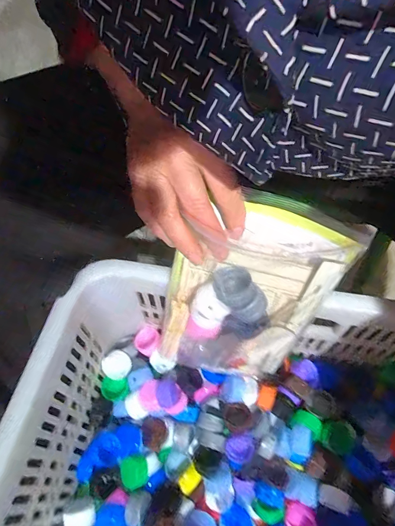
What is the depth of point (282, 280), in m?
0.291
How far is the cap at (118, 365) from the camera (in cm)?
41.4
